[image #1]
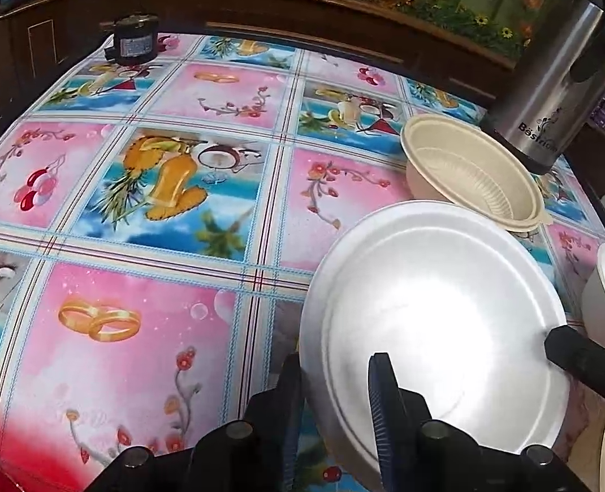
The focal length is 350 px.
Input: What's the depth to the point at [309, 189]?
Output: ~26.9 cm
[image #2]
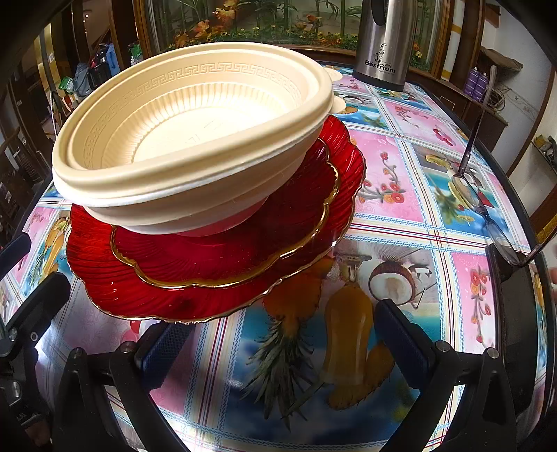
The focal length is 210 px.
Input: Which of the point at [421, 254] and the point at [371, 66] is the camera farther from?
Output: the point at [371, 66]
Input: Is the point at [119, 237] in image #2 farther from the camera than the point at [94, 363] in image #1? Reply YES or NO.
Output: NO
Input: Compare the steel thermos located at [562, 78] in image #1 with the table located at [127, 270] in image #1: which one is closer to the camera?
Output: the table
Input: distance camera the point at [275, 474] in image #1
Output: ~6.5 cm
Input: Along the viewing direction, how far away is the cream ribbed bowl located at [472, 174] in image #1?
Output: ~33.1 cm
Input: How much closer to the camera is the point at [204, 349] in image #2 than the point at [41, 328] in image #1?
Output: 5.8 cm
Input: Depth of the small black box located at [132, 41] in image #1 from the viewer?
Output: ~33.4 cm
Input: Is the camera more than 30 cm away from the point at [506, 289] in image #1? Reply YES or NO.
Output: NO
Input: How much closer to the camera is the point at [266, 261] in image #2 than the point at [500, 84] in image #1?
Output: 94.8 cm
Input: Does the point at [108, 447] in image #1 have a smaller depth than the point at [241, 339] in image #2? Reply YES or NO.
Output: NO
